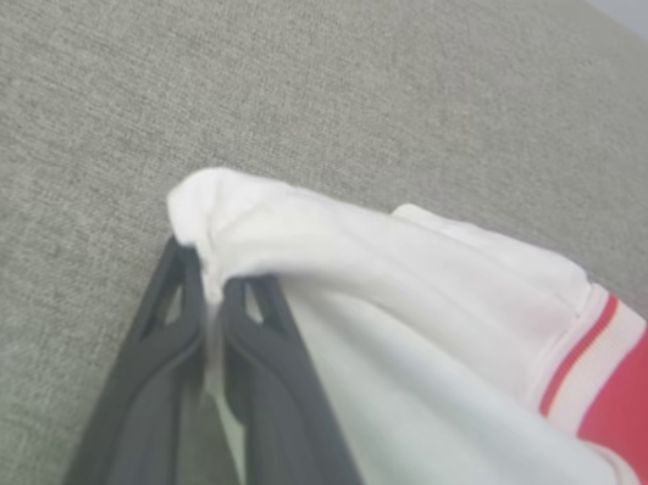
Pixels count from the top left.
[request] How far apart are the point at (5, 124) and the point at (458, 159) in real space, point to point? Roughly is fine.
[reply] about 14 cm
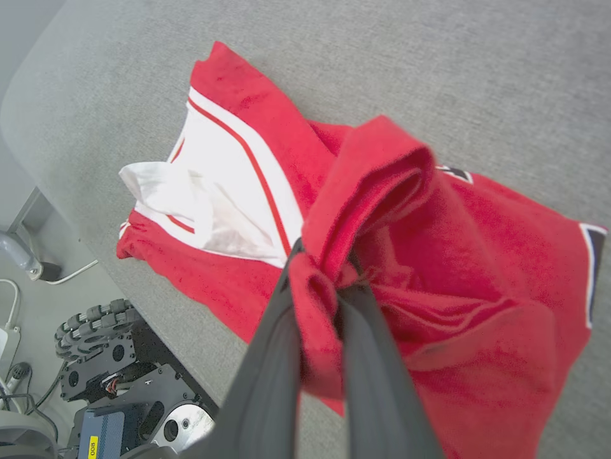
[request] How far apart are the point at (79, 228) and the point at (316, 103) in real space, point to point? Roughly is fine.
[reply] about 26 cm
